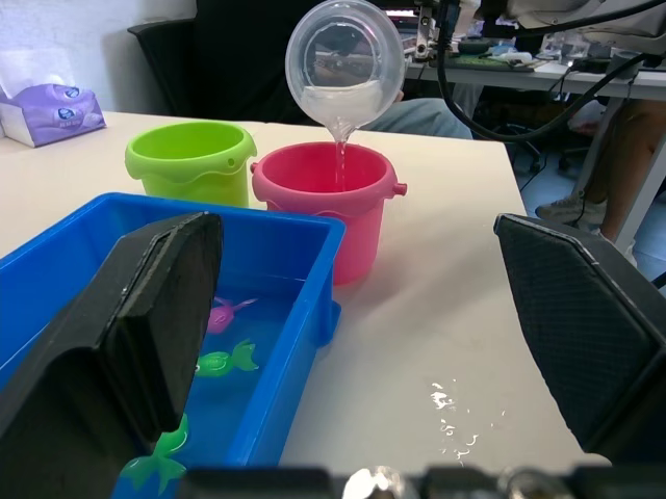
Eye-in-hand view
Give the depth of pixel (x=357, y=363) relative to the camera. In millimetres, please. ~266 mm
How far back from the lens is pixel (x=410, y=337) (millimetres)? ~287 mm
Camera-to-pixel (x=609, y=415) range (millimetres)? ~62 mm
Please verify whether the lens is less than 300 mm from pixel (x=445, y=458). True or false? True
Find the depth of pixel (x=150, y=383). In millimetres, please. ~62 mm
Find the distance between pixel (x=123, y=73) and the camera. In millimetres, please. ~877 mm
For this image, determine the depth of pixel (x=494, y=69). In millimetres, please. ~1094 mm
